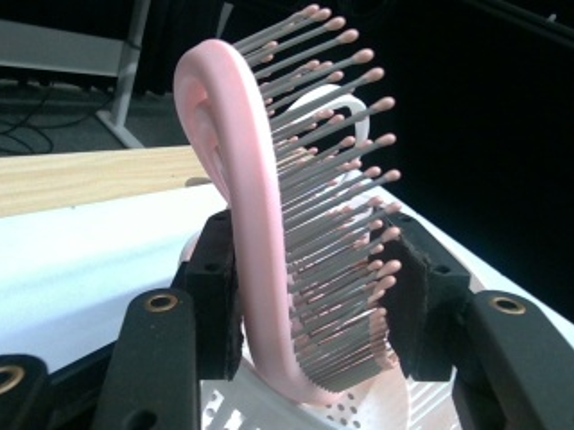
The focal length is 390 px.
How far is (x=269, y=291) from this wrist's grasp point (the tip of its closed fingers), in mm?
45

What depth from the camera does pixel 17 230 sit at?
0.232 metres

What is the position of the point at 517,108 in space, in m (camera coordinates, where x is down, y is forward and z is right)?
(-0.300, 1.109, 0.648)

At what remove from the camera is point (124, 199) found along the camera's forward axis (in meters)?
0.296

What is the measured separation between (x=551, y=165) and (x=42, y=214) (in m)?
1.234

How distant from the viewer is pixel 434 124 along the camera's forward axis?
49.12 inches

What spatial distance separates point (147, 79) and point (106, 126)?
0.483m

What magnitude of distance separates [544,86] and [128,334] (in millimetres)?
1280

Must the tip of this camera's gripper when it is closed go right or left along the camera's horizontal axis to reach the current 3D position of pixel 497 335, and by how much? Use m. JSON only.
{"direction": "right", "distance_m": 0.026}

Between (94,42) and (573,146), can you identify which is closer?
(573,146)

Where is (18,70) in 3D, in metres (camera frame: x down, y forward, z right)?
(-0.629, 1.646, -1.168)

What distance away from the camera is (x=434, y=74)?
122.0 centimetres

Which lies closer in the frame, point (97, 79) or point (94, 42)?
point (94, 42)

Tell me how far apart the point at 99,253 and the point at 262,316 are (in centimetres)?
20.7

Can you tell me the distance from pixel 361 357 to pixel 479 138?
1.258 meters

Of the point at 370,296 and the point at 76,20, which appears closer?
the point at 370,296

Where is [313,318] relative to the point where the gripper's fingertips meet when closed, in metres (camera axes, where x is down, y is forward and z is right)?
(0.015, -0.027, 0.000)

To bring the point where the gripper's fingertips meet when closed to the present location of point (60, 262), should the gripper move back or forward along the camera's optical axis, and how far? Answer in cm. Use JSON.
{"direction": "forward", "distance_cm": 11.2}

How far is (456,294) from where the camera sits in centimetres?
7.5

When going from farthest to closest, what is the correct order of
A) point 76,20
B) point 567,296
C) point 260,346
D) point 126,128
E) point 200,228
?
point 126,128
point 76,20
point 567,296
point 200,228
point 260,346

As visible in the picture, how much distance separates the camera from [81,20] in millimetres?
1420

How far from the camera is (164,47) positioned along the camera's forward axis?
1.992 m

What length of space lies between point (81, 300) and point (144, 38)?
2002 millimetres

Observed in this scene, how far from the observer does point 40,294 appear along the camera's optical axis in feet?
0.669

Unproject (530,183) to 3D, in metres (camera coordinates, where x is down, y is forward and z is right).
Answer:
(-0.090, 1.130, 0.695)

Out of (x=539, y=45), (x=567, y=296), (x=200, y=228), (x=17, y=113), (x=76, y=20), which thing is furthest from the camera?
(x=17, y=113)

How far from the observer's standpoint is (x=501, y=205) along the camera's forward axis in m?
1.182
